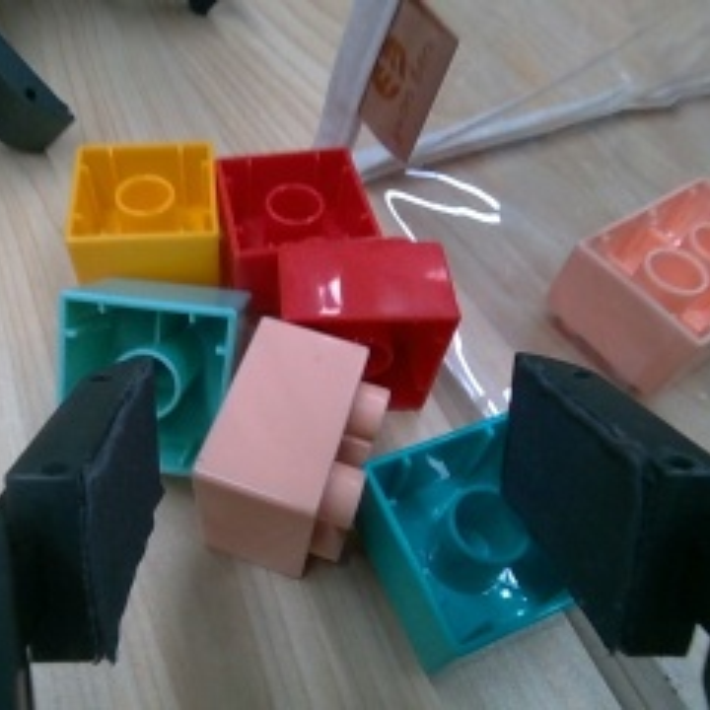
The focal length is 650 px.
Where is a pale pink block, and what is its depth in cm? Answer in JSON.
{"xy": [279, 480], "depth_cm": 9.3}
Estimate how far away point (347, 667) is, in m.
0.108
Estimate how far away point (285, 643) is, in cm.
11.0
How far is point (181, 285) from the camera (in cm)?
13.3
